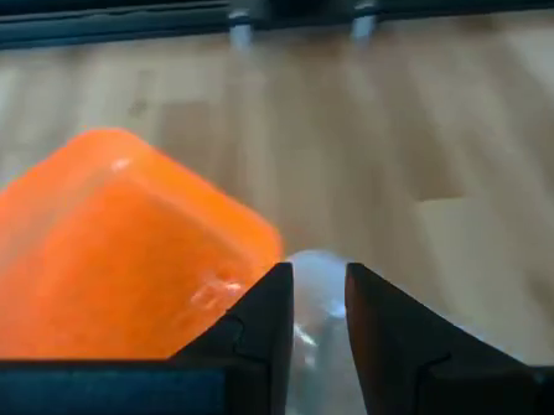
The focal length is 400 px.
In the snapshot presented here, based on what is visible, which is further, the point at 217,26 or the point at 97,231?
the point at 217,26

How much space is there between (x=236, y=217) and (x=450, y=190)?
0.450ft

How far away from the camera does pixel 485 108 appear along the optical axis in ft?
0.982

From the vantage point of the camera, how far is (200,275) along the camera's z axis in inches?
8.47

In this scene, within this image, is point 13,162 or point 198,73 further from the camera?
point 198,73

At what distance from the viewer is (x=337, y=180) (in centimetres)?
25.9

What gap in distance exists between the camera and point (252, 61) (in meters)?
0.340

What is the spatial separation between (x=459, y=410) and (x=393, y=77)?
0.311 metres

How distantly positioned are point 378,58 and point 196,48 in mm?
158

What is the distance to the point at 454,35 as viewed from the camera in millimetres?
361

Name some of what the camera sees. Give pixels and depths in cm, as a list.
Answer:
- box [316,317]: 19.6 cm

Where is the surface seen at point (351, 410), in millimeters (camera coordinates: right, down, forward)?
(33, 89, 172)

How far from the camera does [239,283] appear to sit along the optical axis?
0.211 metres

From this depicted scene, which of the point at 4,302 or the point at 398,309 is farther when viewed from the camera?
the point at 4,302

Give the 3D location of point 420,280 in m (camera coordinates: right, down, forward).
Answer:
(0.078, 0.040, 0.215)

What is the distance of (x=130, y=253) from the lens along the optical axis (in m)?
0.226

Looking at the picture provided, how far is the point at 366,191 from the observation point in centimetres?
25.3

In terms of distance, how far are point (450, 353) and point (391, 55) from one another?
0.330 metres
